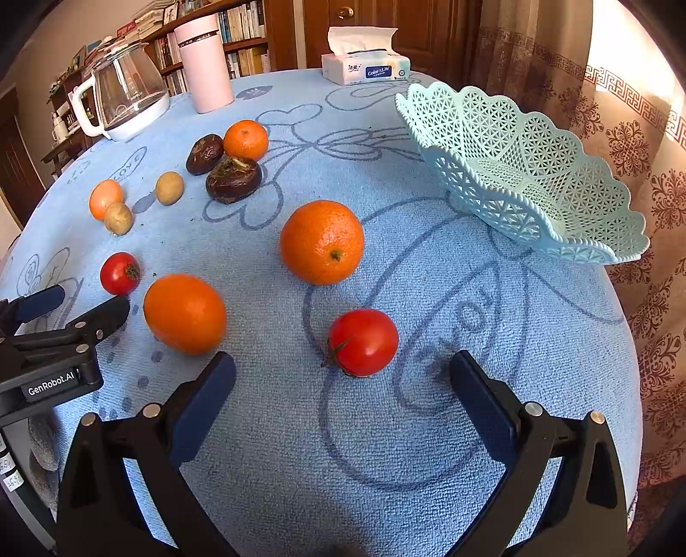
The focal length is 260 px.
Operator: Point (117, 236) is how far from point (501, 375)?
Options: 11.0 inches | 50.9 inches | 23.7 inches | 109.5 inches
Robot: 11.0 inches
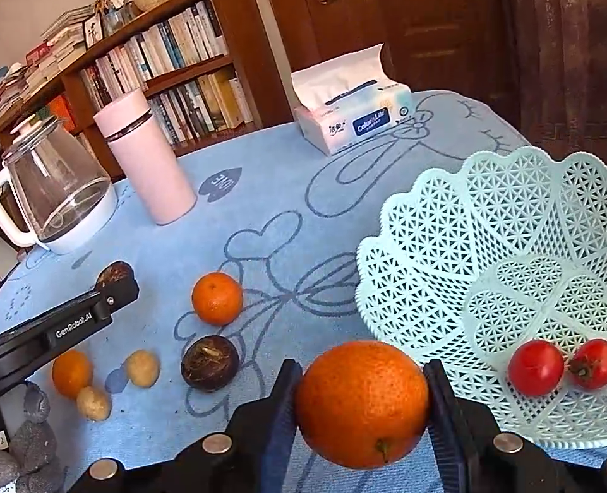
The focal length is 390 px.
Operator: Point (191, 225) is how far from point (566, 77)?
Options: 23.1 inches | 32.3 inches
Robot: 32.3 inches
